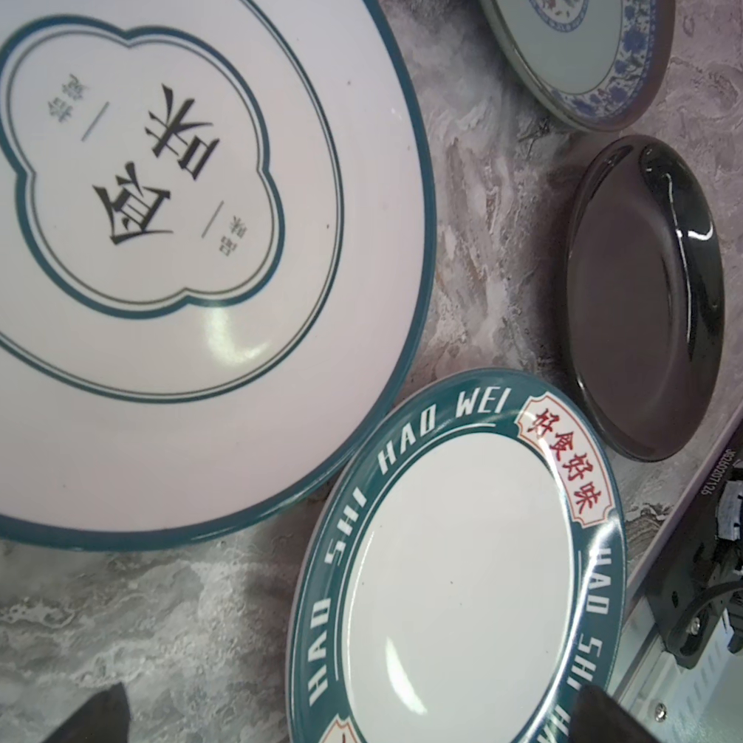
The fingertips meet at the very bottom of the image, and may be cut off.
> What would it take, sideways and vertically, for the arm to point at the black plate at pixel (642,324)? Say it as you would aloud.
right by sixteen centimetres; up by one centimetre
> Relative to the gripper's current aim, how far over and up or down is the blue-patterned plate at pixel (583,44)? Say it as you would aloud.
right by twelve centimetres; up by fourteen centimetres
> how far forward must the claw go to be level with the blue-patterned plate at pixel (583,44)
Say it as you would aloud.
twenty-three centimetres
> Is the cream calligraphy plate at pixel (455,620) sitting left or right of the fingertips?
right
